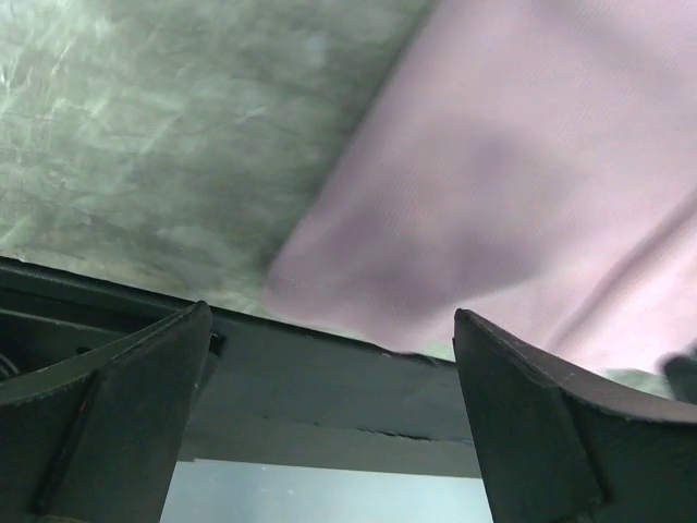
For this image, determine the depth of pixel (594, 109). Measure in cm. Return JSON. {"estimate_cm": 13.1}
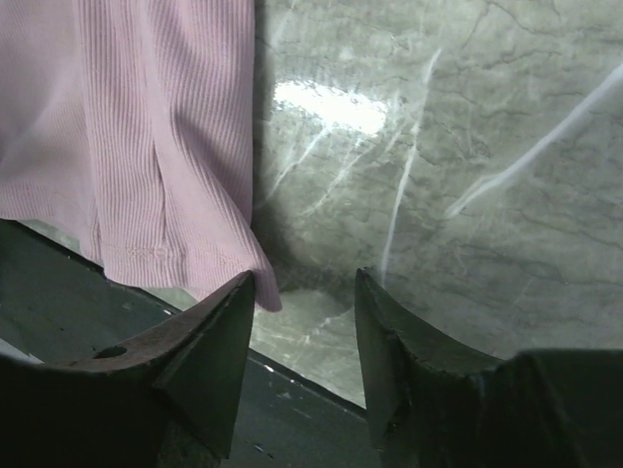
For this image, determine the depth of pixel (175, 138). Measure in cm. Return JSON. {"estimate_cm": 13.2}
